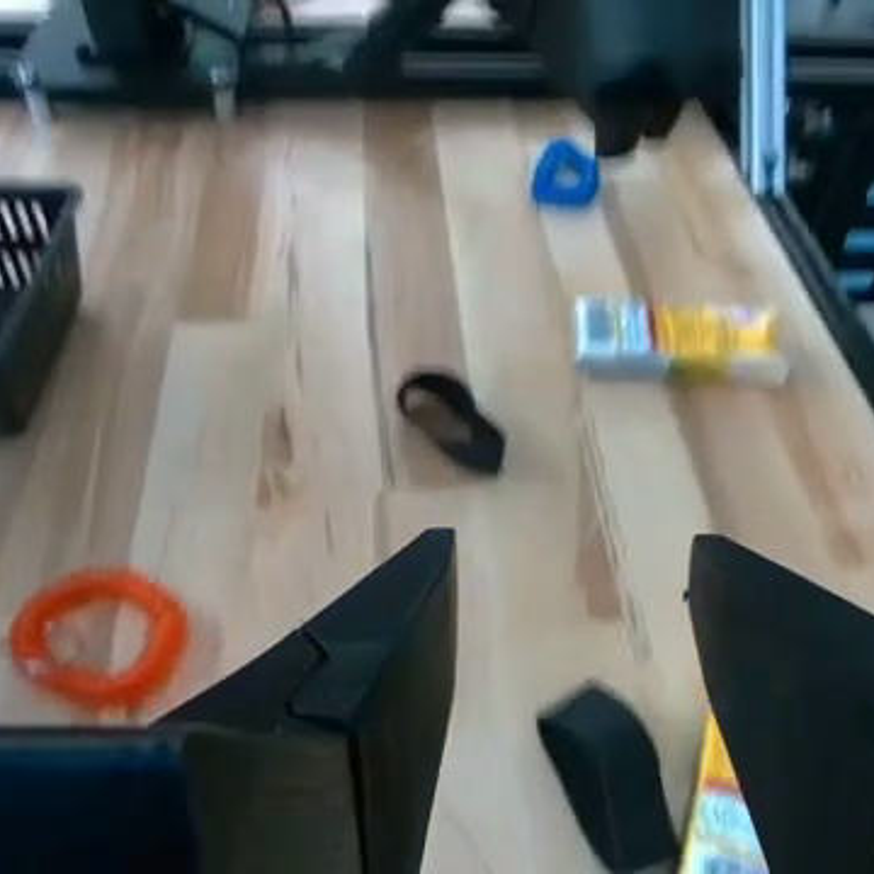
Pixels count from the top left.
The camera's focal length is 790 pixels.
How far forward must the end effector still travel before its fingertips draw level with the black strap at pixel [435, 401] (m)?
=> roughly 0.223m
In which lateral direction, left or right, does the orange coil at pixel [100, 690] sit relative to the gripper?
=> left
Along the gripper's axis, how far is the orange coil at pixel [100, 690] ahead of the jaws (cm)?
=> roughly 10.9cm
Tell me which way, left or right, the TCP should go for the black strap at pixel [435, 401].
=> left
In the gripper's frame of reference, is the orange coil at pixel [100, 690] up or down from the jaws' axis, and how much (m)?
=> 0.103m down
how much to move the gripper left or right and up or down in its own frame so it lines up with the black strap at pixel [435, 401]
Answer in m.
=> 0.039m left; 0.042m down
